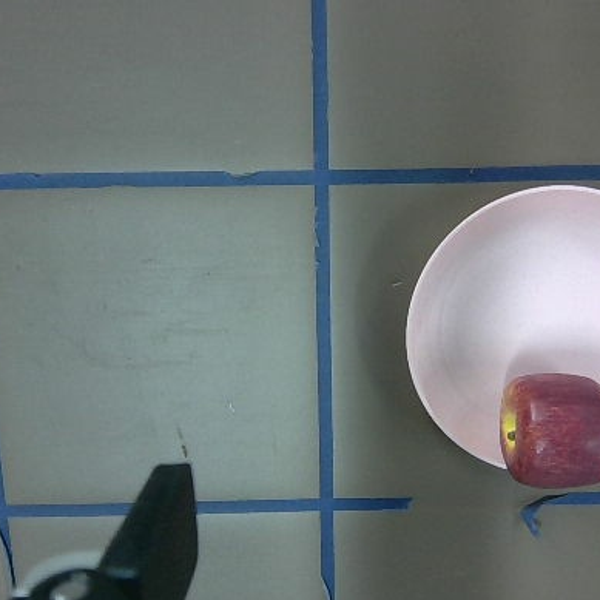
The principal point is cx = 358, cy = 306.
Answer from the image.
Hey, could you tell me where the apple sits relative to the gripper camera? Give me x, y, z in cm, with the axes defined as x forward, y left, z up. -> 43.7, -12.2, -6.8
